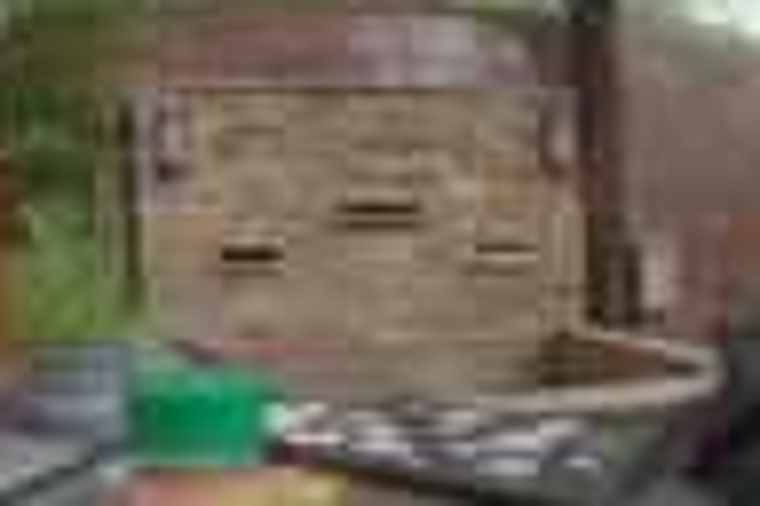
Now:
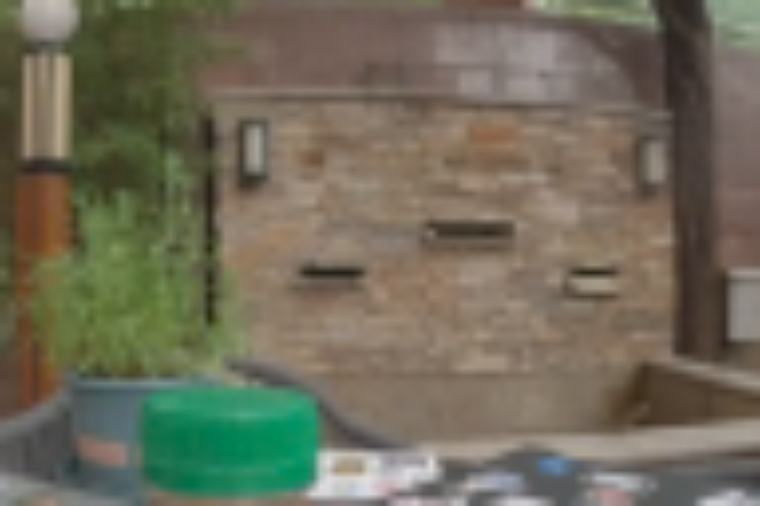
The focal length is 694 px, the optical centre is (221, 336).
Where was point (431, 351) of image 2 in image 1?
[346, 327]
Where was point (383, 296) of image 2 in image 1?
[298, 276]
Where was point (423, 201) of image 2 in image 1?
[335, 185]
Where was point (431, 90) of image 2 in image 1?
[342, 79]
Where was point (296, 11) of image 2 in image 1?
[212, 6]
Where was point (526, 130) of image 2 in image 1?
[434, 114]
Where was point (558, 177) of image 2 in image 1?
[465, 159]
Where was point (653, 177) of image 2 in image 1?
[559, 156]
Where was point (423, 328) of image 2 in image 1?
[337, 305]
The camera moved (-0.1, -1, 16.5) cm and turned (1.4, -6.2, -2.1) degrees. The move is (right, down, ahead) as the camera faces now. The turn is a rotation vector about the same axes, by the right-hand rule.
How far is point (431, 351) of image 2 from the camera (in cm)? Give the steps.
In image 1: (346, 327)
Lens distortion: small
Corrected for the turn = (346, 327) rotated by (-1.4, 6.2, 2.1) degrees = (425, 350)
Shift in x = 425 - 431 = -6 px, too small to triangulate
Depth ~ 333.7 cm
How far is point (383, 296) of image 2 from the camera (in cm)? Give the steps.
In image 1: (298, 276)
Lens distortion: small
Corrected for the turn = (298, 276) rotated by (-1.4, 6.2, 2.1) degrees = (377, 296)
Shift in x = 377 - 383 = -6 px, too small to triangulate
Depth ~ 331.9 cm
